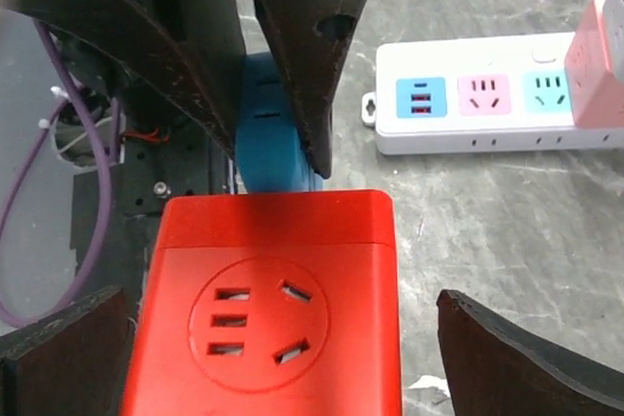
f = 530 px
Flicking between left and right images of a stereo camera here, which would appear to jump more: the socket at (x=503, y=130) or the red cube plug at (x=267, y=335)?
The red cube plug.
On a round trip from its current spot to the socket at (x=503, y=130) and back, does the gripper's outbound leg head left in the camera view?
No.
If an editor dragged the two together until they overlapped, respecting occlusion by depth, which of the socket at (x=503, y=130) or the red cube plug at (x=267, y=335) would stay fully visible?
The red cube plug.
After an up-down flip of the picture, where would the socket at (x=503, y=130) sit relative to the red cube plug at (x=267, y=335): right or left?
Right.
